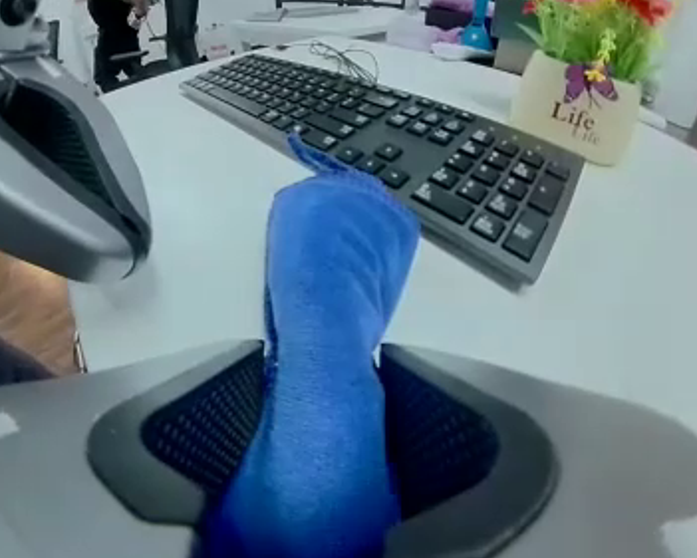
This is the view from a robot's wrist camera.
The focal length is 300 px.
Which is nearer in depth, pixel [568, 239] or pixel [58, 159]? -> pixel [58, 159]
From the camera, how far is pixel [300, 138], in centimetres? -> 20.4 cm
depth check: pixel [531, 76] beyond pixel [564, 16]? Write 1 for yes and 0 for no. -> 1
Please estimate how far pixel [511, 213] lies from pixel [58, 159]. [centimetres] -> 22.4 cm
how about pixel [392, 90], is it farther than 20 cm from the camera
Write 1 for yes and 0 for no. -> 1
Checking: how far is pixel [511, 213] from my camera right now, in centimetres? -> 15.2 cm
